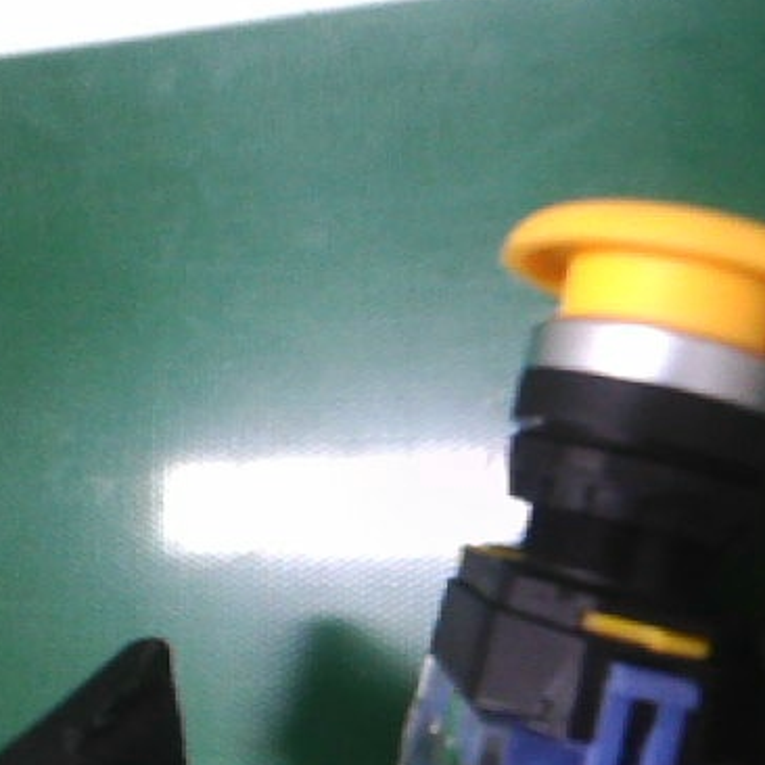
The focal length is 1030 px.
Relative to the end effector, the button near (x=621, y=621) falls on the right.
